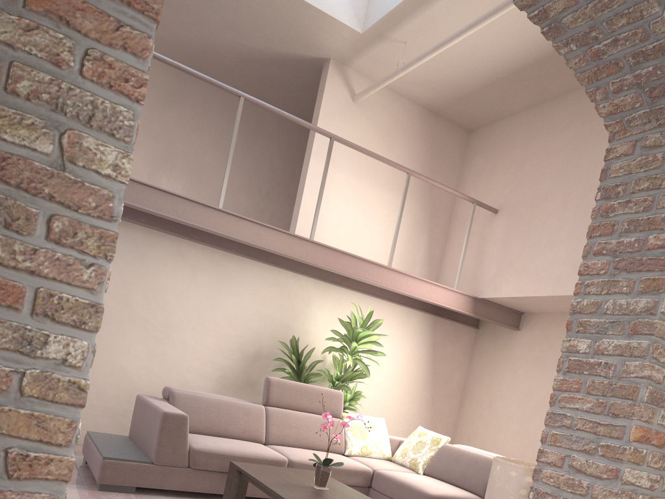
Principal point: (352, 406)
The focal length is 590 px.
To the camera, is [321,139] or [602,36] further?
[321,139]

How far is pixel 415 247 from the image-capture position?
22.6 feet

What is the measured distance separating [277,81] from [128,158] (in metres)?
6.49

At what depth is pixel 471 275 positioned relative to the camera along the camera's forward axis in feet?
21.6

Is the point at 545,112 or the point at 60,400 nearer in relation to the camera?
the point at 60,400

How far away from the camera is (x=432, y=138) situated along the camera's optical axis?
22.3ft

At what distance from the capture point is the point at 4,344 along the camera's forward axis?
111 centimetres

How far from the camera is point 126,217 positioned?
520 centimetres

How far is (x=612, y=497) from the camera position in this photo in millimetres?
2116

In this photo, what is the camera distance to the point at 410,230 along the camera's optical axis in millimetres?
6812

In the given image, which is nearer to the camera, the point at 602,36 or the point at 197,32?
the point at 602,36

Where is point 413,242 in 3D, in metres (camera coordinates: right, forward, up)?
(0.71, 6.85, 1.92)

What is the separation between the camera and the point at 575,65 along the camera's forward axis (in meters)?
2.21

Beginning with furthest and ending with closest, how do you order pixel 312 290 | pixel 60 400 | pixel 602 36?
1. pixel 312 290
2. pixel 602 36
3. pixel 60 400

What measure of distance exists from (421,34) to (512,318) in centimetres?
299

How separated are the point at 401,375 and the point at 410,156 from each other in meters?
2.49

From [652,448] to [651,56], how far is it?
4.49ft

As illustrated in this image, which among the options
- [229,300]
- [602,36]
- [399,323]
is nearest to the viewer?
[602,36]

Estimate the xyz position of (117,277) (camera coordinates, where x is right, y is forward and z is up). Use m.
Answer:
(-2.10, 5.25, 1.16)

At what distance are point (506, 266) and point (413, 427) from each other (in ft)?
7.07

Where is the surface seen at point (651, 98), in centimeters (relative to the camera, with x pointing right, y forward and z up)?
(110, 216, 113)

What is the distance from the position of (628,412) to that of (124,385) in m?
4.51

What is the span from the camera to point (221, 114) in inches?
285
